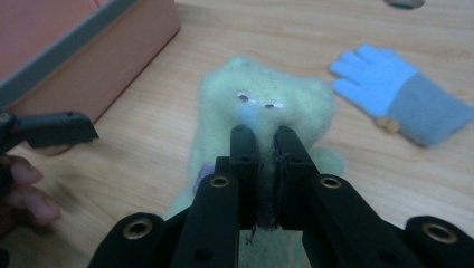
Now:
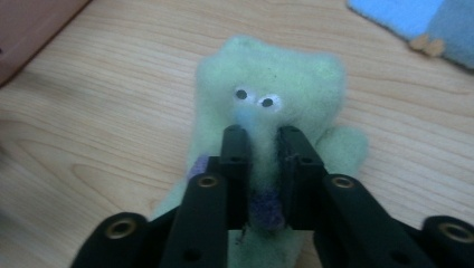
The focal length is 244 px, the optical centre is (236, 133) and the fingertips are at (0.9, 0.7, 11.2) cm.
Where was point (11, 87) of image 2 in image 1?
[77, 148]
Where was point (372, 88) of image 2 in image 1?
[349, 156]
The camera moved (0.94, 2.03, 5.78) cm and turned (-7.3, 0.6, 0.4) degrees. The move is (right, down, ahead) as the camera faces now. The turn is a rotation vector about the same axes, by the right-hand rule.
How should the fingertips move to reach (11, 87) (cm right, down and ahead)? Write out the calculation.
Match in image 1: (77, 148)
Lens distortion: small
Corrected for the turn = (77, 148) rotated by (7.3, -0.6, -0.4) degrees = (73, 118)
Shift in x = 73 - 11 = 62 px
Pixels from centre = 73 - 236 = -163 px
Depth = (focal length × move right - pixels from centre × move ahead) / shift = (244 × 0.94 - (-163) × 5.78) / 62 = (229.36 - (-942.14)) / 62 = 1171.5 / 62 = 18.9 cm
Right of the camera ≈ -17.6 cm
Down from the camera ≈ -3.6 cm
From the fingertips = (right, down, depth) - fingertips = (-17.6, -3.6, 18.9) - (0.9, 0.7, 11.2) = (-18.5, -4.3, 7.7) cm
If I closed now, would that point be between the fingertips? no
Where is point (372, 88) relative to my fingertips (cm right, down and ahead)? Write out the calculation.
Match in image 1: (349, 156)
Lens distortion: small
Corrected for the turn = (349, 156) rotated by (7.3, -0.6, -0.4) degrees = (346, 124)
Shift in y = 124 - 88 = 36 px
Pixels from centre = 124 - 133 = -9 px
Depth = (focal length × move down - pixels from centre × move ahead) / shift = (244 × 2.03 - (-9) × 5.78) / 36 = (495.32 - (-52.02)) / 36 = 547.34 / 36 = 15.2 cm
Right of the camera = (x - centre x) × depth / focal length = (372 - 236) × 15.2 / 244 = 8.5 cm
Down from the camera = (y - centre y) × depth / focal length = (88 - 133) × 15.2 / 244 = -2.8 cm
From the fingertips = (right, down, depth) - fingertips = (8.5, -2.8, 15.2) - (0.9, 0.7, 11.2) = (7.6, -3.5, 4.0) cm
If I closed now, would that point be between the fingertips? no
